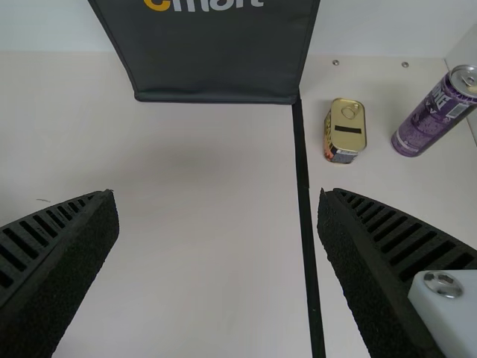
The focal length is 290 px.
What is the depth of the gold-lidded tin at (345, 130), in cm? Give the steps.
True size ≈ 10.6 cm
Edges: (345, 99), (345, 162)
Size in the image = 162 - 99 = 63 px
Distance from the camera = focal length · true size / size in the image = 290 · 10.6 / 63 = 48.8 cm
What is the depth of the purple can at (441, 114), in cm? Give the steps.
True size ≈ 5.5 cm
Edges: (425, 98), (453, 126)
Size in the image = √((453 - 425)² + (126 - 98)²) = 40 px
Distance from the camera = focal length · true size / size in the image = 290 · 5.5 / 40 = 39.9 cm
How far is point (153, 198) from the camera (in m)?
0.457
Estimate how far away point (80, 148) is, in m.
0.494
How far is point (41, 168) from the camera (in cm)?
47.8
